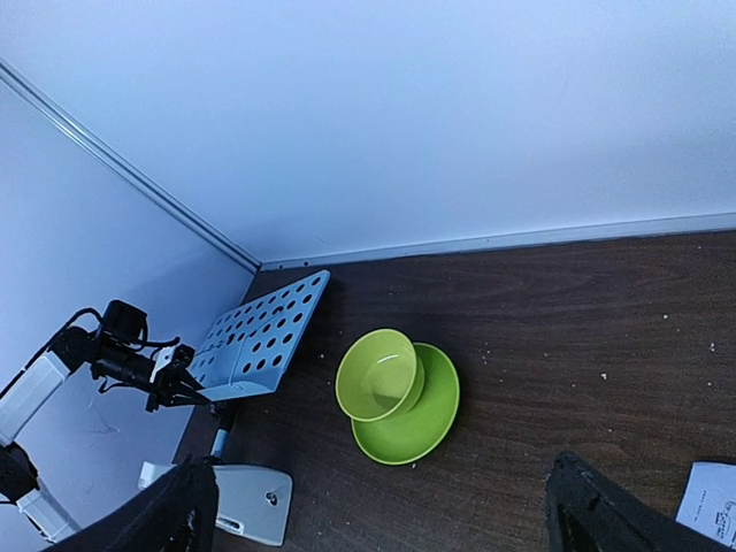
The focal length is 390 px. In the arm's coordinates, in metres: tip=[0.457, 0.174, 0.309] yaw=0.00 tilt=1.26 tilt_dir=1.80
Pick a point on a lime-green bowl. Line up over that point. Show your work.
Lime-green bowl: pixel (380, 382)
Going straight down, the gripper lands at: (578, 523)
Error right in the picture ≈ -0.194 m
Error up in the picture ≈ 0.211 m
Picture right, in the arm's axes = (cos(yaw), sin(yaw)) = (cos(0.00), sin(0.00)) = (1.000, 0.000)
Picture up, in the arm's axes = (-sin(yaw), cos(yaw)) = (0.000, 1.000)
Move = error right · picture right + error up · picture up = -0.194 · (1.000, 0.000) + 0.211 · (0.000, 1.000) = (-0.194, 0.211) m
Goal = tip + move = (0.457, 0.174) + (-0.194, 0.211) = (0.263, 0.385) m
Length of the move = √((-0.194)² + 0.211²) = 0.287 m
Already lined up (within 0.02 m)? 0.287 ≥ 0.02, so no
